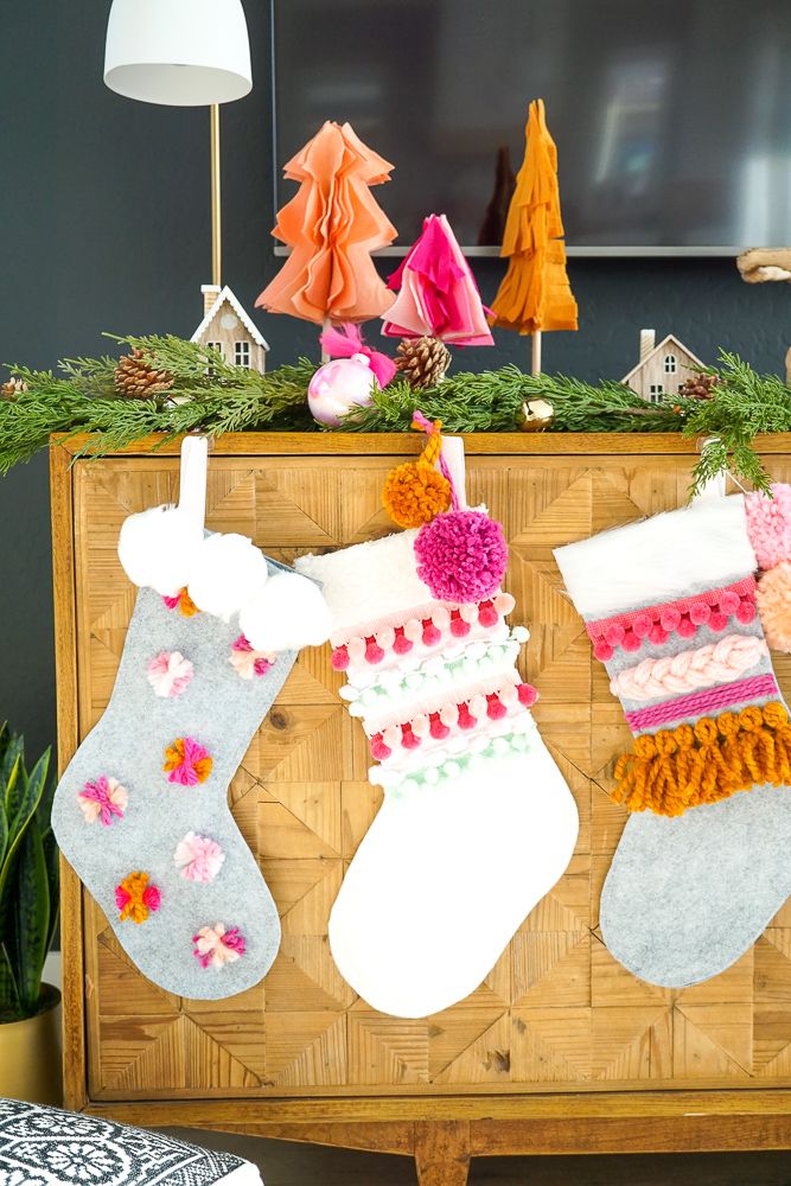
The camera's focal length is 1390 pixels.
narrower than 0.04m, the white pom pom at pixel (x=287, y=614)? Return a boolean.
False
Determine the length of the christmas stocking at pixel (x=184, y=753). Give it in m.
0.42m.
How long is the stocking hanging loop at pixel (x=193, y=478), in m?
0.08m.
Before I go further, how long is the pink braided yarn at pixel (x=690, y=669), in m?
0.14m.
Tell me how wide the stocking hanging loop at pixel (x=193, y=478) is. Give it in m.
0.02m.
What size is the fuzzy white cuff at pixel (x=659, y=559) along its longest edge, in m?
0.17m.
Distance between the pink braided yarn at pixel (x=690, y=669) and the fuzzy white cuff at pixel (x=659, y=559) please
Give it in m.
0.10m.
